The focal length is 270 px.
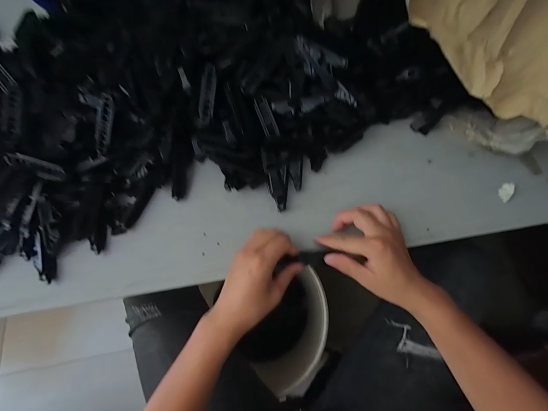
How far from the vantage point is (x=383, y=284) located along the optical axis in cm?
30.9

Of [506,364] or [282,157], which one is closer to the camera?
[506,364]

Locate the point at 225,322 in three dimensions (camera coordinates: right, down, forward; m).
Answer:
(-0.052, 0.125, 0.287)

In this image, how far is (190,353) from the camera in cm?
29.0

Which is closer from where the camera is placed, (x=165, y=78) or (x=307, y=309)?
(x=165, y=78)

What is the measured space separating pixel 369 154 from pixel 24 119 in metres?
0.46

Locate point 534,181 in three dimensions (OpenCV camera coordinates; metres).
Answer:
(0.371, -0.035, 0.384)

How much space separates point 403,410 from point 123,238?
454 mm

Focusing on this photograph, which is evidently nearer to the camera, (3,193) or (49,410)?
(3,193)

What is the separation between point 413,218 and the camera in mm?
374

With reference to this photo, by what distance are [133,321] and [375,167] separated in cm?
46.0

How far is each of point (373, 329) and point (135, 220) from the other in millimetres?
398

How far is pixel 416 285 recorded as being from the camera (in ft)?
0.98

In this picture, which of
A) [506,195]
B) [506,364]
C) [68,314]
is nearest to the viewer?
[506,364]

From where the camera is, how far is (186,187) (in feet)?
1.27

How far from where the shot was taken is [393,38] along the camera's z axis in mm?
397

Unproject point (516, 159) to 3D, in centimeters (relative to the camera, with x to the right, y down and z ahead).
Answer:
(36.1, -6.8, 40.2)

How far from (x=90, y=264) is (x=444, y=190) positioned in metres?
0.50

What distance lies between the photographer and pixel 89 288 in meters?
0.36

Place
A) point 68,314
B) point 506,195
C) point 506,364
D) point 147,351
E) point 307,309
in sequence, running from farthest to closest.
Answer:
point 68,314
point 307,309
point 147,351
point 506,195
point 506,364

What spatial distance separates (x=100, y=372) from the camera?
3.126 ft

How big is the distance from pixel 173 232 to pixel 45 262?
165mm

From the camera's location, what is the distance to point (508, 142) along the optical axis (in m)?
0.39
